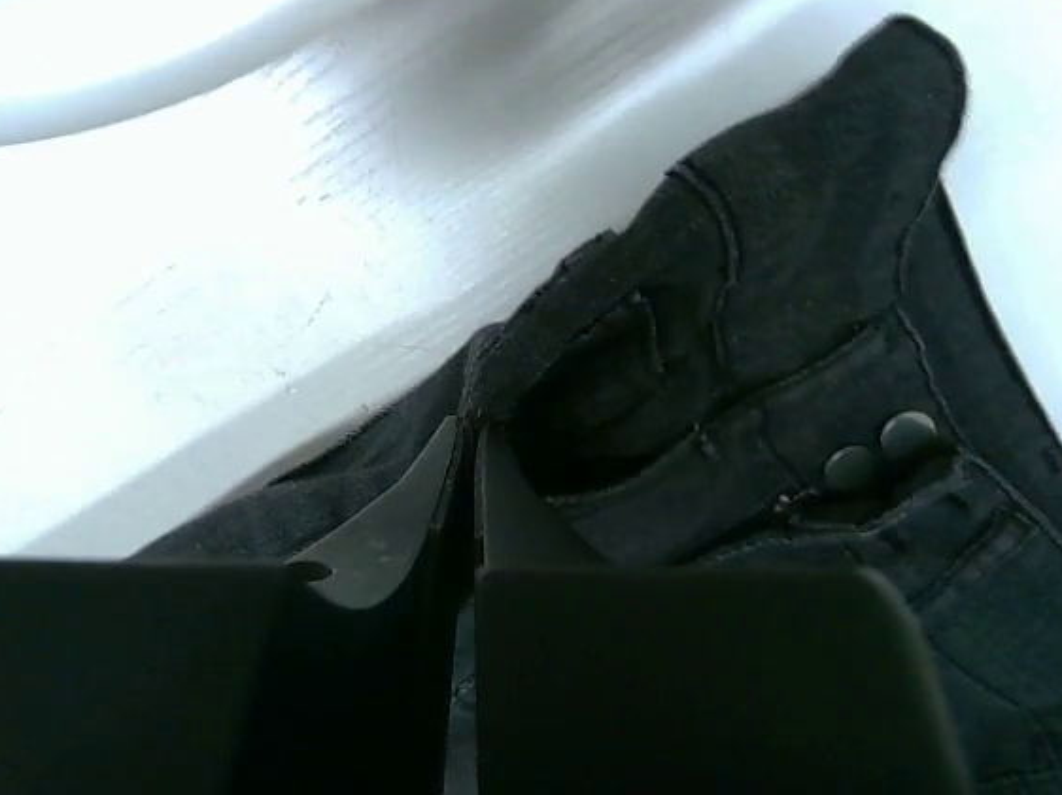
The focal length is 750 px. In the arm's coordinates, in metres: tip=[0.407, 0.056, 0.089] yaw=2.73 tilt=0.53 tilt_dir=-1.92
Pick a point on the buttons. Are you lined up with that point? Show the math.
Buttons: at (911, 433)
Where the gripper would land: (484, 314)
Gap right in the picture ≈ 0.128 m
Gap up in the picture ≈ -0.029 m
Picture right, in the arm's axes = (cos(yaw), sin(yaw)) = (cos(2.73), sin(2.73)) = (-0.916, 0.400)
Picture up, in the arm's axes = (-sin(yaw), cos(yaw)) = (-0.400, -0.916)
Move = gap right · picture right + gap up · picture up = 0.128 · (-0.916, 0.400) + (-0.029) · (-0.400, -0.916) = (-0.106, 0.078) m
Target = tip + move = (0.407, 0.056) + (-0.106, 0.078) = (0.301, 0.134) m
Distance to move = √((-0.106)² + 0.078²) = 0.132 m
Lined up (within 0.02 m)? 0.132 ≥ 0.02, so no
